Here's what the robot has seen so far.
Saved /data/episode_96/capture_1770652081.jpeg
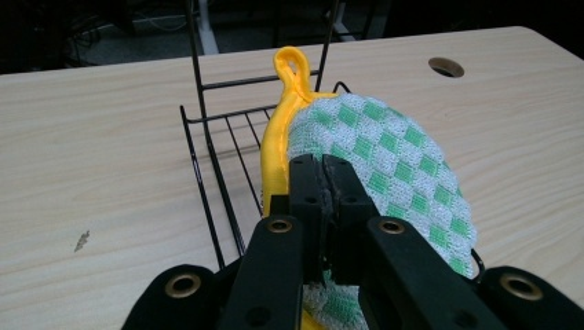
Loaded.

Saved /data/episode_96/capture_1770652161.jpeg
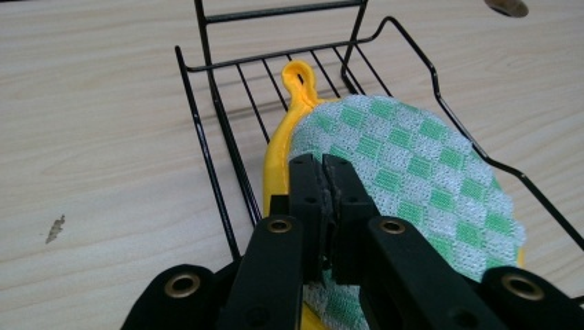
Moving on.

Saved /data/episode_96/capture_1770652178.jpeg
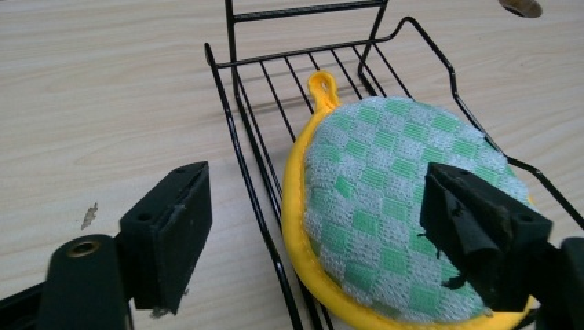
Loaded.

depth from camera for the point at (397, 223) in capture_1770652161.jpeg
2.9in
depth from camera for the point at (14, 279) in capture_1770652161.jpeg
5.9in
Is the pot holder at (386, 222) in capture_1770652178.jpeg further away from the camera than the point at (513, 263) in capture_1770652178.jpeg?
Yes
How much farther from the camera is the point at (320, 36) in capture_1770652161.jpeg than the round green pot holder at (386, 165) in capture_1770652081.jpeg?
5.3in
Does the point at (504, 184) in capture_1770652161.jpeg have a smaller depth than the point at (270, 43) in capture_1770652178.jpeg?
Yes
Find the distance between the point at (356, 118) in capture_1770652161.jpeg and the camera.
5.6in
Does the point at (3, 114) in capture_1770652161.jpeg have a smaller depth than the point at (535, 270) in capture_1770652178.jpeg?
No
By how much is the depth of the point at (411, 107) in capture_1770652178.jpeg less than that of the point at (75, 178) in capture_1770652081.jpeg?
3.6in
